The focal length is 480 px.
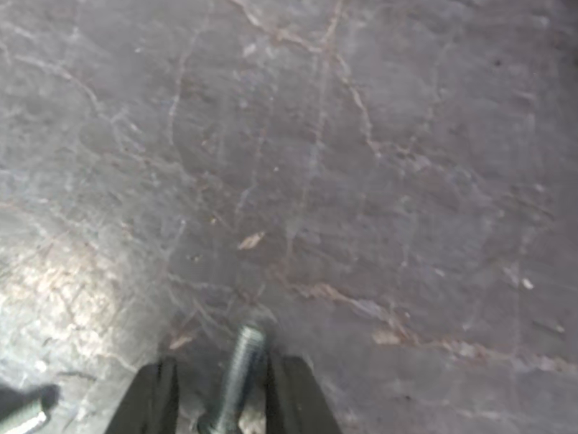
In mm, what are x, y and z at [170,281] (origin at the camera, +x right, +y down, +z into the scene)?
(-25, 12, 99)

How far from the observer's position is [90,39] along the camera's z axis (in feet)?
0.28

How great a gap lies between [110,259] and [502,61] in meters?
0.08

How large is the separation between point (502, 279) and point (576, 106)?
3.4cm

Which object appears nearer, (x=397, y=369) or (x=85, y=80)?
(x=85, y=80)

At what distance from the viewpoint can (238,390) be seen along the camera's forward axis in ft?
0.35

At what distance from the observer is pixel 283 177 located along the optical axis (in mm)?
96

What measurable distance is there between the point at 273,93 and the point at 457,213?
42mm

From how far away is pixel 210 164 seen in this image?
94 millimetres

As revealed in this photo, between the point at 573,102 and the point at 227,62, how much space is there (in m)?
0.07

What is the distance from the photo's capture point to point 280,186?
0.315 ft

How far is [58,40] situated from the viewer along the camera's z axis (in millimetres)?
84

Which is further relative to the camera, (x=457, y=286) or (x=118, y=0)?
(x=457, y=286)

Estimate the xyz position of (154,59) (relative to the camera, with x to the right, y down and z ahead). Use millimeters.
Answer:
(-26, -28, 87)

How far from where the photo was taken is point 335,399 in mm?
109

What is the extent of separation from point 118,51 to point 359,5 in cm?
4.7

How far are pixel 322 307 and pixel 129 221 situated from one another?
0.04 m

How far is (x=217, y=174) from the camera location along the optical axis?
0.309ft

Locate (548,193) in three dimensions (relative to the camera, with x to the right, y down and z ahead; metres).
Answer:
(0.049, -0.005, 0.102)

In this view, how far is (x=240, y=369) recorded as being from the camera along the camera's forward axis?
0.10 metres
